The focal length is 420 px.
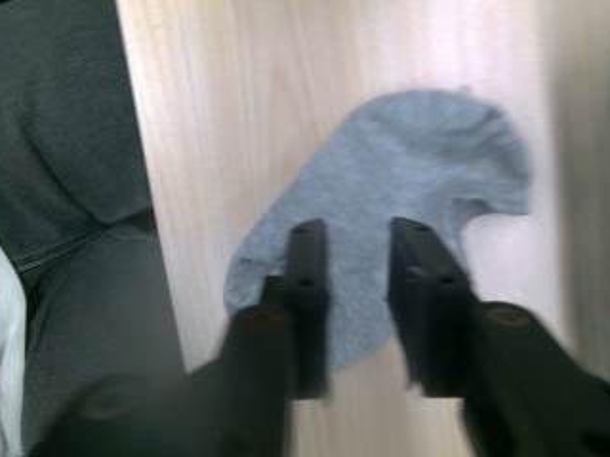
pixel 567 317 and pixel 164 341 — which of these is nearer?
pixel 567 317

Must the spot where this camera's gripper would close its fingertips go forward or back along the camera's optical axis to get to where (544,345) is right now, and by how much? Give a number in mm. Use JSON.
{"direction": "back", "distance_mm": 51}

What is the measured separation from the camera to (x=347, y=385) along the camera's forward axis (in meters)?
0.199

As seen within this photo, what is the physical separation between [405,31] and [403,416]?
175 millimetres

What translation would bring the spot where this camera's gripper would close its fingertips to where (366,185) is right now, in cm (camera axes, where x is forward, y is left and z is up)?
(6.1, -1.3, 2.4)

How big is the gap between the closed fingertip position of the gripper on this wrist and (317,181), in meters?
0.071

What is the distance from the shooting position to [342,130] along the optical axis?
6.93 inches

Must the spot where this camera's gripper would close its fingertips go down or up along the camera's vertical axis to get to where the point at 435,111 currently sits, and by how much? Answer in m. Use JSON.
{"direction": "up", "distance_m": 0.051}

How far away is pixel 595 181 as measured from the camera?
16.6 centimetres

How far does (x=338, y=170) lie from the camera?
0.573ft

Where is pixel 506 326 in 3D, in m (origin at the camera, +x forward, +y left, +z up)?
(0.066, -0.033, -0.016)

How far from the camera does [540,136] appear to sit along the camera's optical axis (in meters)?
0.168

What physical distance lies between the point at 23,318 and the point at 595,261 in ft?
1.191

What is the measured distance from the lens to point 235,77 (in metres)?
0.192

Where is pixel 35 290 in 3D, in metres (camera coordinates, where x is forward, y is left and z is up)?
(0.329, 0.209, -0.048)

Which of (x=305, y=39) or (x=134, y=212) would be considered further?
(x=134, y=212)

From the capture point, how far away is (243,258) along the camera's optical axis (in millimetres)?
183

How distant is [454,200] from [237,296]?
4.07 inches

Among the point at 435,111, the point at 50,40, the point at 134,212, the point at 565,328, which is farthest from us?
the point at 134,212

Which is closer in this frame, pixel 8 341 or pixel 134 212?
pixel 8 341

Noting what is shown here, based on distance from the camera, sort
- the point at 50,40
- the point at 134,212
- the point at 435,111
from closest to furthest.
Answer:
the point at 435,111 < the point at 50,40 < the point at 134,212

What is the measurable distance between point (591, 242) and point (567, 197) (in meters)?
0.022

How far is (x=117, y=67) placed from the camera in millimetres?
293

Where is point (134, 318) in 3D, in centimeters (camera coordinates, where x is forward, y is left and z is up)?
(32.6, 13.2, -7.0)

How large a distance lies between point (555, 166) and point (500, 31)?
61 millimetres

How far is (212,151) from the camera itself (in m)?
0.198

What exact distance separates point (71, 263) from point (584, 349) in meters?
0.354
